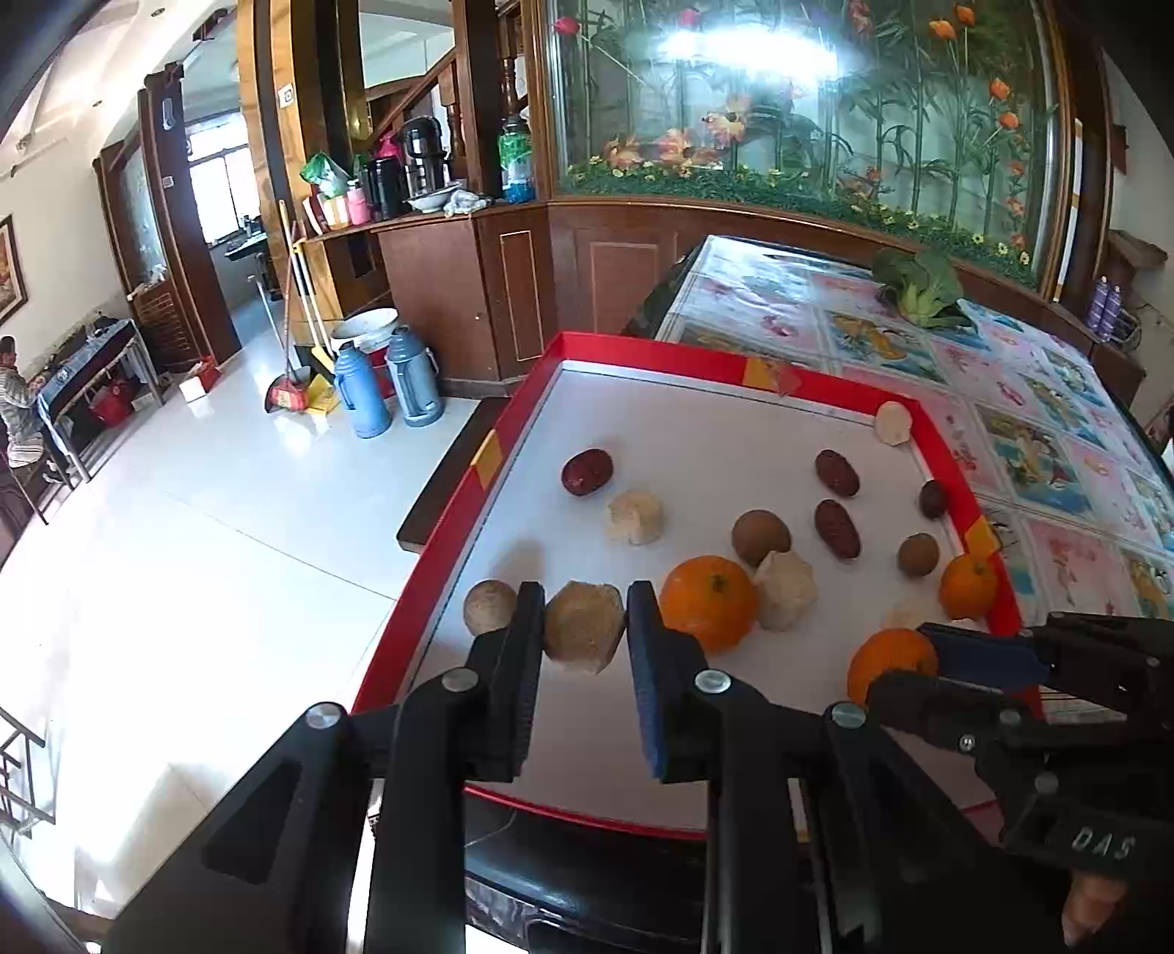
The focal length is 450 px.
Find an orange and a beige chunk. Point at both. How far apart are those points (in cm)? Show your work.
Orange: at (706, 594), depth ~ 14.0 cm
Beige chunk: at (585, 614), depth ~ 11.0 cm
Offset across the image ~ 4.0 cm
Depth offset = 14.0 - 11.0 = 3.0 cm
Total distance = sqrt(offset across the image**2 + depth offset**2) = sqrt(4.0**2 + 3.0**2) = 5.0 cm
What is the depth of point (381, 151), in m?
1.296
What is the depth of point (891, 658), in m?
0.110
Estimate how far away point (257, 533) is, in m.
1.246
